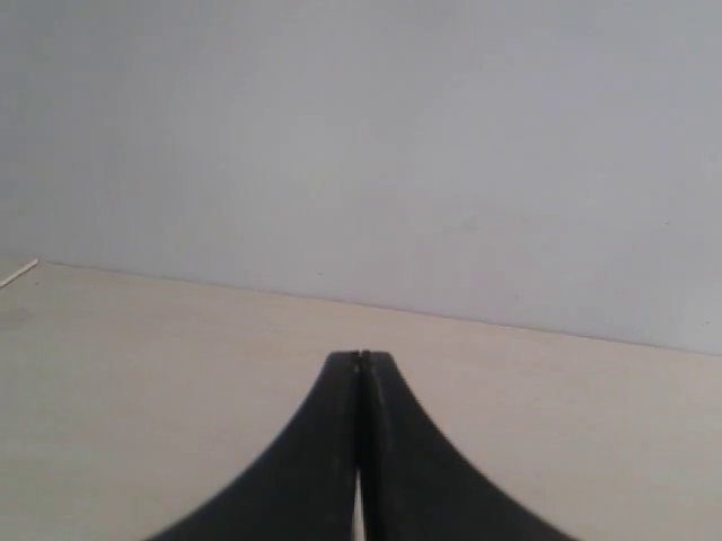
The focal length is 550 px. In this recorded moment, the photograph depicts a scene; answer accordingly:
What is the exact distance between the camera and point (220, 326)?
608 mm

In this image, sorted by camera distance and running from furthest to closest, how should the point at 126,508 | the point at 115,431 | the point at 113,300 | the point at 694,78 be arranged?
the point at 113,300 > the point at 694,78 > the point at 115,431 > the point at 126,508

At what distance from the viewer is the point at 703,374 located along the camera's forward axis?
0.636m

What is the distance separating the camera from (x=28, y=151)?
2.051 ft

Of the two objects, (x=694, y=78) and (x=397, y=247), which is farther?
(x=397, y=247)

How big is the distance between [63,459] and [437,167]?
426mm

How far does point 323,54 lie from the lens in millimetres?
549

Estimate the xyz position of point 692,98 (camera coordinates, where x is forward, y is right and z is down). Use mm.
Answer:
(543, 322, -142)

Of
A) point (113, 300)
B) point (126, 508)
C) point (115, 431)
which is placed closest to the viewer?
point (126, 508)

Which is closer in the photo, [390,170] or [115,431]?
[115,431]

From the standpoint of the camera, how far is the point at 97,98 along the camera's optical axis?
589 mm

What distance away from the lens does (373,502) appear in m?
0.082

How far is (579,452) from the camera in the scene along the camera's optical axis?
47.9cm

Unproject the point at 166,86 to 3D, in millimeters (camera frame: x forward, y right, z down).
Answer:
(577, -199, -165)

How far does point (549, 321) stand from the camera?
67.2cm

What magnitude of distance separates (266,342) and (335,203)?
0.170m

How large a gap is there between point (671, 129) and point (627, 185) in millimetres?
67

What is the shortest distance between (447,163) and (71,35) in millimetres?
402

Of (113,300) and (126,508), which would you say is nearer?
(126,508)

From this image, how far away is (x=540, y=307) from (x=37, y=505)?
1.741ft

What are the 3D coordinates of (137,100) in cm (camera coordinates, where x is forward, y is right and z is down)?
(58.7, -23.3, -15.2)

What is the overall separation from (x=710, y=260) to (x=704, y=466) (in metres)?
0.238

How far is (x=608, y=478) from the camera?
0.453m
